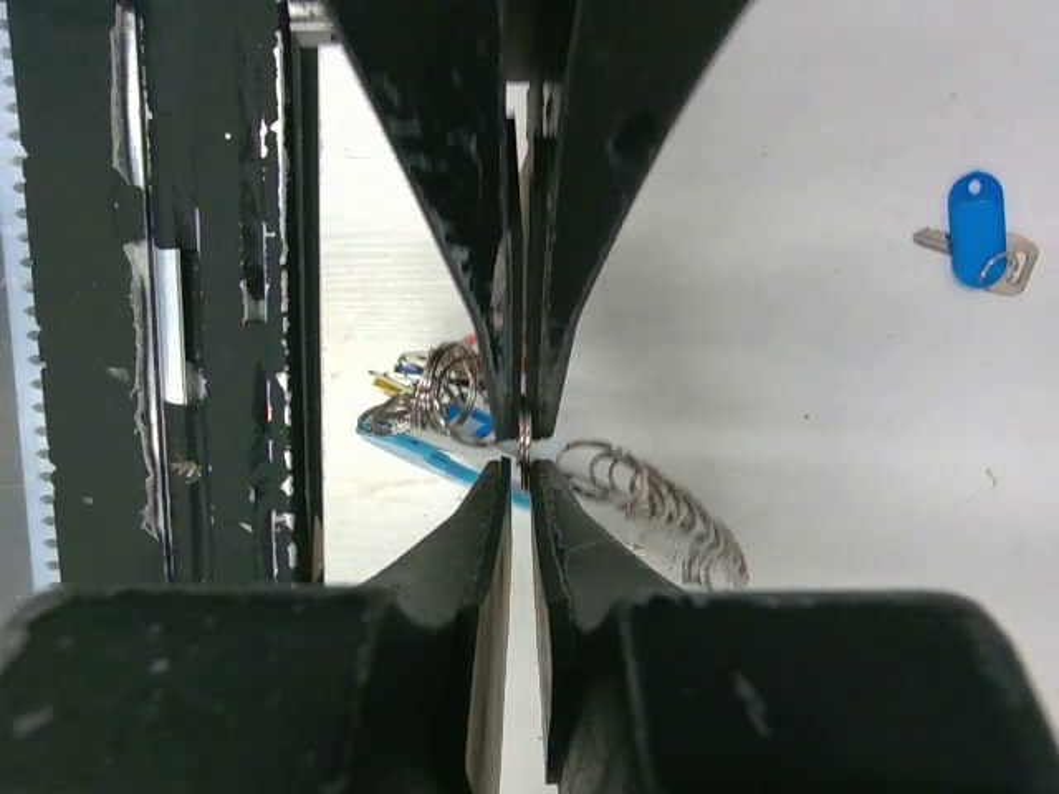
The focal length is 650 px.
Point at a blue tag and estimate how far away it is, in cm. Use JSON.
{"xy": [977, 222], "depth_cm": 27.1}
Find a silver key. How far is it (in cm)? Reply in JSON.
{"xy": [1023, 255], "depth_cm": 27.6}
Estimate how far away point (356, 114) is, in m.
0.28
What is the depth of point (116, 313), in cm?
28.5
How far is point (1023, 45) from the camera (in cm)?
26.4
